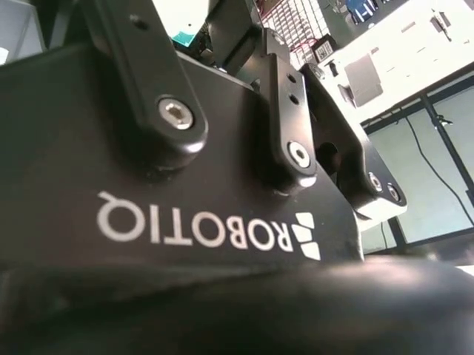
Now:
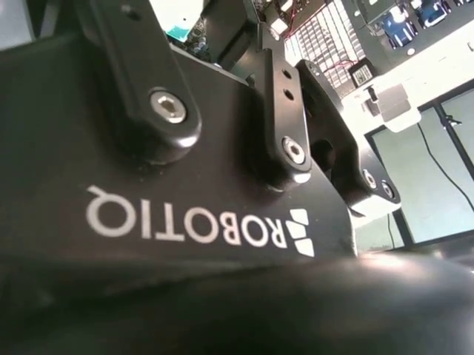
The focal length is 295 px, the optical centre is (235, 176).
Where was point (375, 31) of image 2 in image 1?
[338, 8]
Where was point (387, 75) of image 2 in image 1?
[347, 49]
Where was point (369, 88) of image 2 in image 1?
[330, 63]
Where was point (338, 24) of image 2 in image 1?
[306, 5]
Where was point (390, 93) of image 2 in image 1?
[363, 78]
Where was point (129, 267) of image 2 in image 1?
on the gripper
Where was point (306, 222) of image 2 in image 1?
moved
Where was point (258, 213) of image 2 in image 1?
moved
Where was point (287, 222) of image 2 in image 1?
moved
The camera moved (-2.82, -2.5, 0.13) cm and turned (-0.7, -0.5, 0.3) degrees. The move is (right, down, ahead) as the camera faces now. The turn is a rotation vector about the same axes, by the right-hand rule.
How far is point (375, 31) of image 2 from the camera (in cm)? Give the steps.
Match in image 1: (338, 8)
Lens distortion: small
Corrected for the turn = (338, 8) rotated by (0.7, 0.5, -0.3) degrees = (341, 2)
Disparity in x = 341 - 375 = -34 px
Pixels from centre = 341 - 235 = 106 px
Depth = (focal length · move right - pixels from centre · move ahead) / disparity = (295 · (-2.82) - 106 · 0.13) / (-34) = (-831.9 - 13.78) / (-34) = -845.68 / (-34) = 24.9 cm
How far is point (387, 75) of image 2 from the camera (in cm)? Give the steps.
Match in image 1: (347, 49)
Lens distortion: small
Corrected for the turn = (347, 49) rotated by (0.7, 0.5, -0.3) degrees = (350, 44)
Disparity in x = 350 - 387 = -37 px
Pixels from centre = 350 - 235 = 115 px
Depth = (focal length · move right - pixels from centre · move ahead) / disparity = (295 · (-2.82) - 115 · 0.13) / (-37) = (-831.9 - 14.95) / (-37) = -846.85 / (-37) = 22.9 cm
